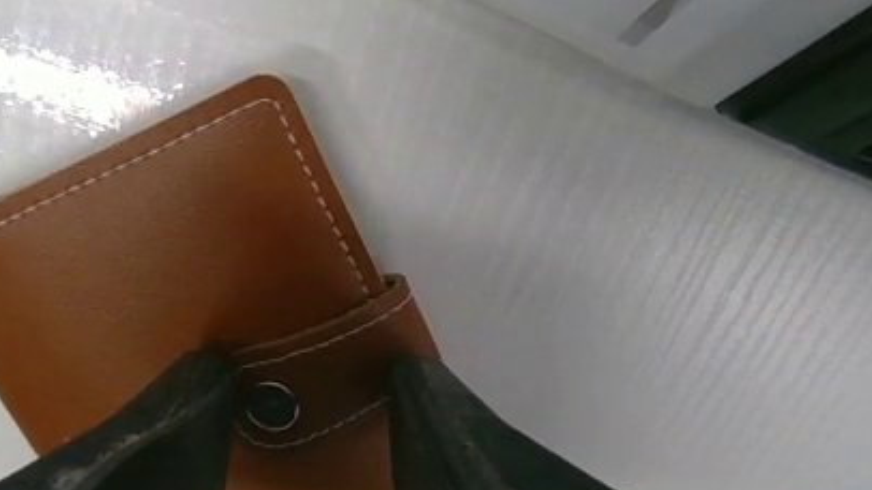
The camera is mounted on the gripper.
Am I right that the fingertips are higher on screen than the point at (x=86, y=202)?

no

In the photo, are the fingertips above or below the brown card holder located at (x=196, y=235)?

below

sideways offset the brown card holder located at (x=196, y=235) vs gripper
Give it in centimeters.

left 2.0 cm

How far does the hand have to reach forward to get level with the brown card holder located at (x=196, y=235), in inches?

0.5 in

